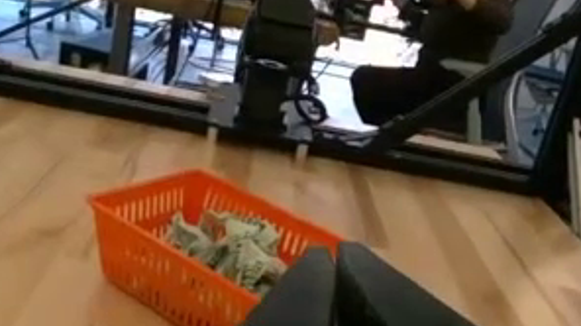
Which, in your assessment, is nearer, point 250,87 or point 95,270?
point 95,270

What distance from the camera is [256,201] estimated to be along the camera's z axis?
0.463 meters

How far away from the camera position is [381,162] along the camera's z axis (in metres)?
0.762

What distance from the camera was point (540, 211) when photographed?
2.436ft

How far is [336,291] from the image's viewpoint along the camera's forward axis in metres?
0.088

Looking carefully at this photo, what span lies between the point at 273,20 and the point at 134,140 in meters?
0.208

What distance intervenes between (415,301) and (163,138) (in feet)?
2.047

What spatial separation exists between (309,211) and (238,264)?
7.59 inches

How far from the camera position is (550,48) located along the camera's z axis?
752mm

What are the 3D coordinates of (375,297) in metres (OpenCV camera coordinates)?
(0.011, 0.018, 0.083)

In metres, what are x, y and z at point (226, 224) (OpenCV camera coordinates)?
(-0.045, 0.043, 0.446)

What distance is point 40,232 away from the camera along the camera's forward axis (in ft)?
1.491

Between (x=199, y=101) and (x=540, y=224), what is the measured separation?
1.398 ft

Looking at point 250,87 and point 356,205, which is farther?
point 250,87

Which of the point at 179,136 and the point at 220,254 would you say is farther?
the point at 179,136

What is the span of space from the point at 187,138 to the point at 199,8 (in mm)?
1270

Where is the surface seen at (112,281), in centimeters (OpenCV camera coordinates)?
(-11.5, 7.7, 40.9)

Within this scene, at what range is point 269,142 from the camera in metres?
0.745

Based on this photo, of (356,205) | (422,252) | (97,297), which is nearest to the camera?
(97,297)

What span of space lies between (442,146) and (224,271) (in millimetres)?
513

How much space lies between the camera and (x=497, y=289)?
53.0cm

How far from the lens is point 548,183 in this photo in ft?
2.577

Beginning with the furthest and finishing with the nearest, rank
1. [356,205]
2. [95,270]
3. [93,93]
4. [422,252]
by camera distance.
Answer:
1. [93,93]
2. [356,205]
3. [422,252]
4. [95,270]
